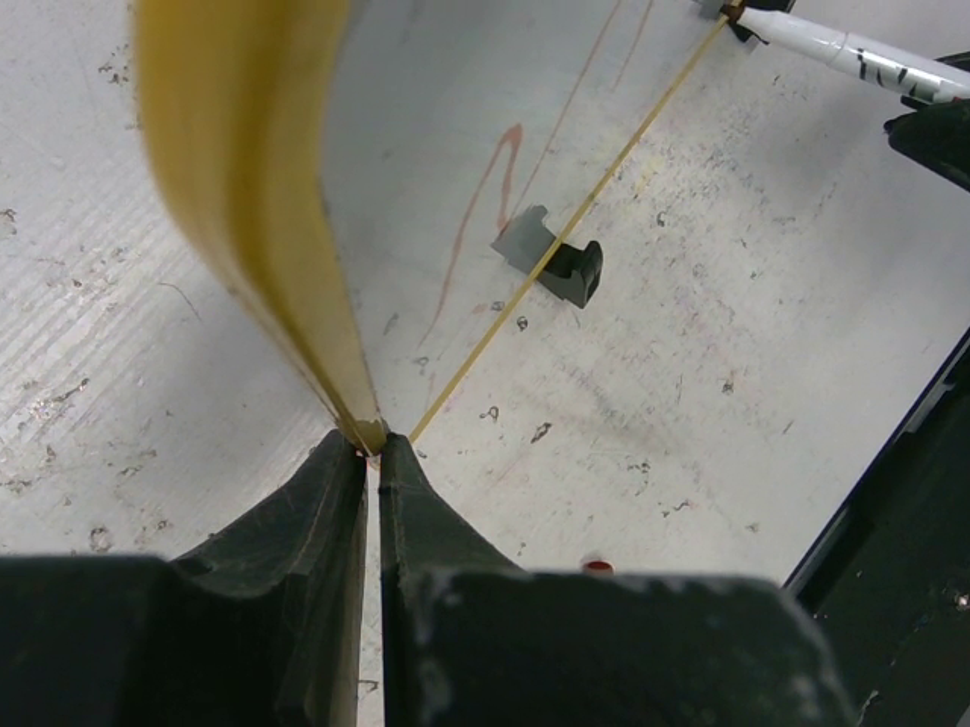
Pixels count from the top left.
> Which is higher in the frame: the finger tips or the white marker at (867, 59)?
the white marker at (867, 59)
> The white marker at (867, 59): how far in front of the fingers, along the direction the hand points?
11 centimeters
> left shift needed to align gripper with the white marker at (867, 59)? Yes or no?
no
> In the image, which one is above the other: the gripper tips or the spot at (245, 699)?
the gripper tips
